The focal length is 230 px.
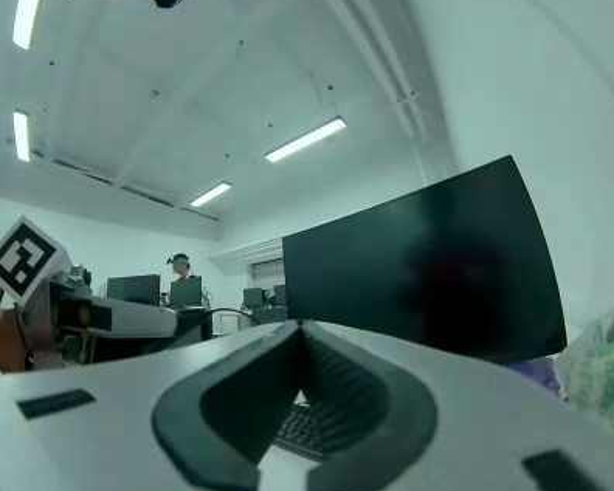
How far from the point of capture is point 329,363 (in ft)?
0.300

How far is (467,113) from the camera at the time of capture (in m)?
1.296

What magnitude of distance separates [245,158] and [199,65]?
6.712 ft

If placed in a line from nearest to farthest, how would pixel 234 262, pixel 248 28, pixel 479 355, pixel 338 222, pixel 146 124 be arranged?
pixel 479 355 < pixel 338 222 < pixel 248 28 < pixel 146 124 < pixel 234 262

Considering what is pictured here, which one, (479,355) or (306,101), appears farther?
(306,101)

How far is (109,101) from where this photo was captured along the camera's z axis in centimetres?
211.3

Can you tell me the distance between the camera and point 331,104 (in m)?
2.853

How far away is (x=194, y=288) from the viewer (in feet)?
4.942

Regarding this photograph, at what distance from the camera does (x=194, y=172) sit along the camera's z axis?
13.392ft

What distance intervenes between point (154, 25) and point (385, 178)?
137.41 inches

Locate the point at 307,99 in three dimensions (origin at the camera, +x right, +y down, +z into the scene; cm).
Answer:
(2.0, -192.8, 273.3)

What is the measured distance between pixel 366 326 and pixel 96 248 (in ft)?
16.372

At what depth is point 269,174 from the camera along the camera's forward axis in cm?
439.4

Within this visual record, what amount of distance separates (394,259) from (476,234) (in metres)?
0.173

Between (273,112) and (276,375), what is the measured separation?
341.1 cm

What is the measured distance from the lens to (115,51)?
1525mm

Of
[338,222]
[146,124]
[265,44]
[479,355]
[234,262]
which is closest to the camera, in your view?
[479,355]

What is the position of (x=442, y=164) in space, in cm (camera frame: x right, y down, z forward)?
(186.6, -104.8, 281.7)

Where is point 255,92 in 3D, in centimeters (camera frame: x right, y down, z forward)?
(-65.4, -191.1, 250.1)

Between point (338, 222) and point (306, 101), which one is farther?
point (306, 101)

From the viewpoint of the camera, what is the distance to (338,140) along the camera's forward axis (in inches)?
139.04

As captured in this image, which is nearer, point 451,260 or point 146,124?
point 451,260

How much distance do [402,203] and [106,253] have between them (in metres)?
5.065
